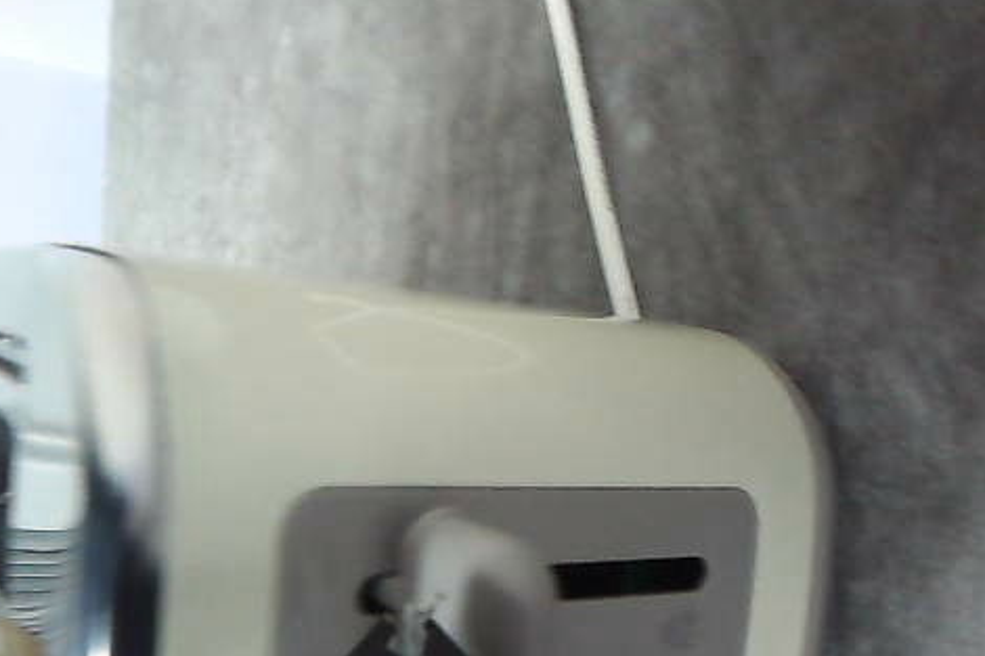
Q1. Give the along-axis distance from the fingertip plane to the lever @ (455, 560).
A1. 2.2 centimeters

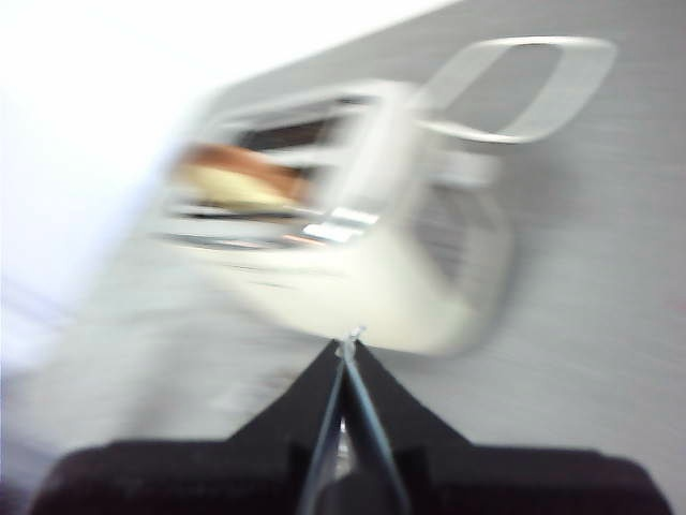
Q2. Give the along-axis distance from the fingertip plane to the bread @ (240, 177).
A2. 22.6 centimeters

